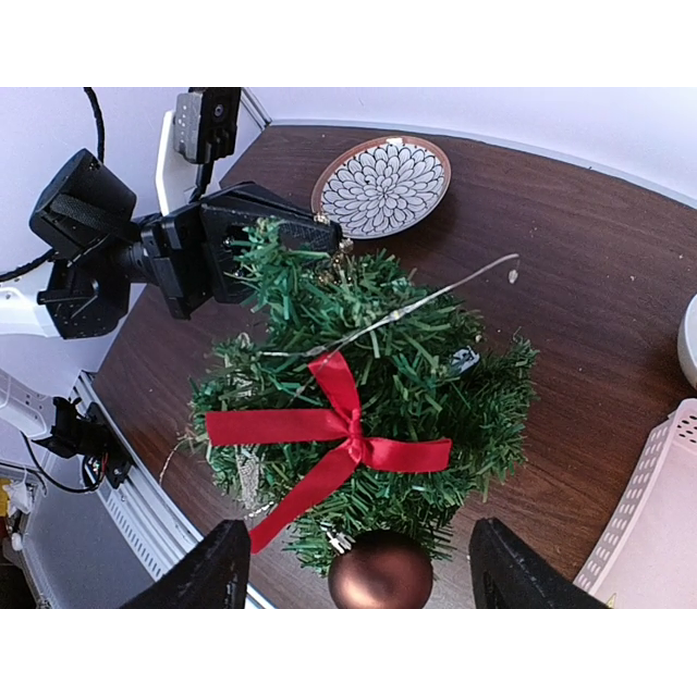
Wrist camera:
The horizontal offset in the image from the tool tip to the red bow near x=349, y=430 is 0.004 m left.
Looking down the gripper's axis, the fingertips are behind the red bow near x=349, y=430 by 0.053 m.
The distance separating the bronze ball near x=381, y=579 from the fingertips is 0.057 m.
